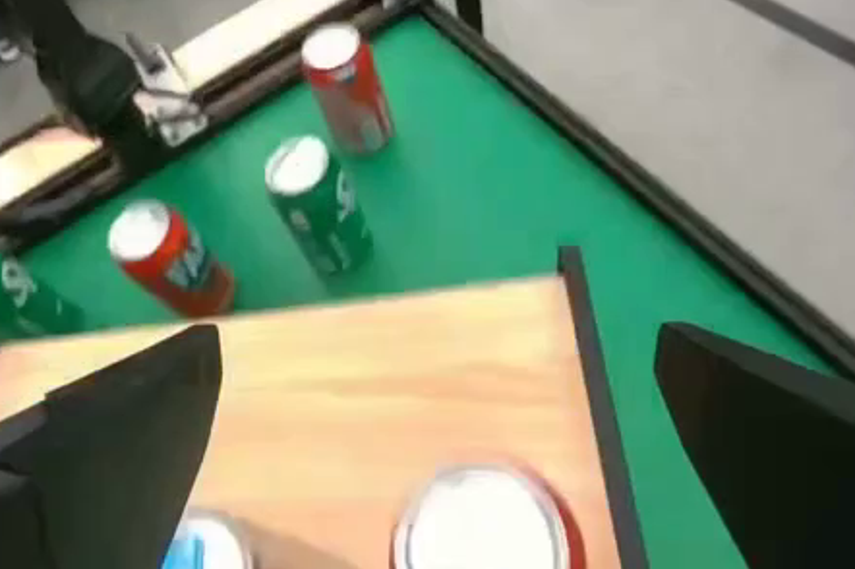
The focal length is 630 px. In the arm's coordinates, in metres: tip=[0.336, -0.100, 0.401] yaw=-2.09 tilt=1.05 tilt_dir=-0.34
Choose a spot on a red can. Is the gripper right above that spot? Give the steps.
Red can: pixel (480, 529)
Spot straight below the gripper: (513, 519)
Gap right in the image ≈ -0.010 m
Gap up in the image ≈ -0.002 m
Image right, in the arm's axes = (cos(yaw), sin(yaw)) = (cos(-2.09), sin(-2.09)) = (-0.496, -0.868)
Image up, in the arm's axes = (-sin(yaw), cos(yaw)) = (0.868, -0.496)
Move = gap right × image right + gap up × image up = -0.010 × (-0.496, -0.868) + (-0.002) × (0.868, -0.496) = (0.003, 0.010) m
New position = tip + move = (0.336, -0.100) + (0.003, 0.010) = (0.339, -0.090) m
Distance to move = √(0.003² + 0.010²) = 0.010 m
Lined up (within 0.02 m)? 0.010 < 0.02, so yes
